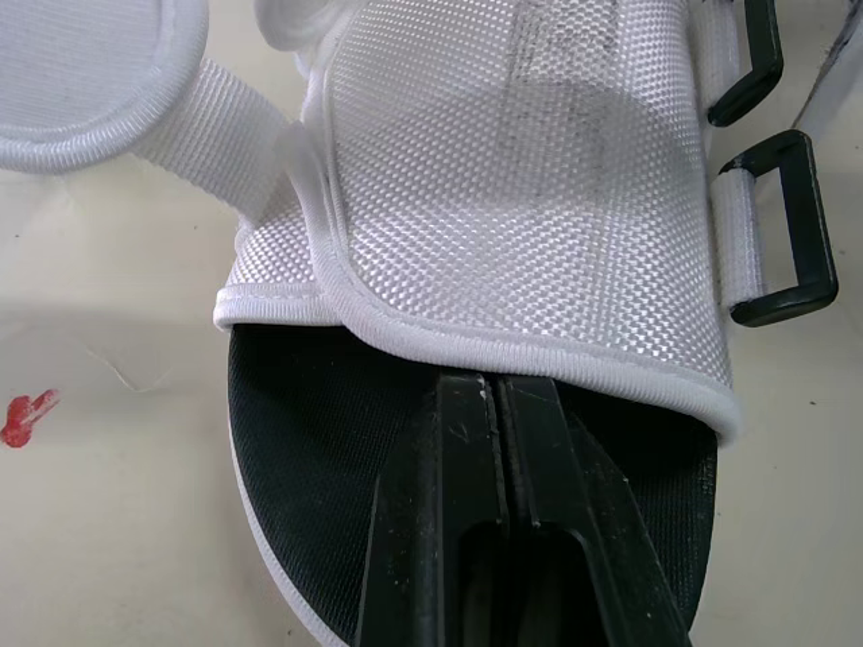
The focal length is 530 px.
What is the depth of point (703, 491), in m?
0.096
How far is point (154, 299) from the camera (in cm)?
14.0
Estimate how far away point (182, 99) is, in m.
0.087
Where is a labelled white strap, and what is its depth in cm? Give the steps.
Position in the image: (738, 241)
Edges: (731, 170), (744, 300)
Size in pixels = √((744 - 731)² + (300 - 170)²) = 131 px
Physical size ≈ 2.9 cm
Distance = focal length × physical size / size in pixels = 530 × 2.9 / 131 = 11.7 cm
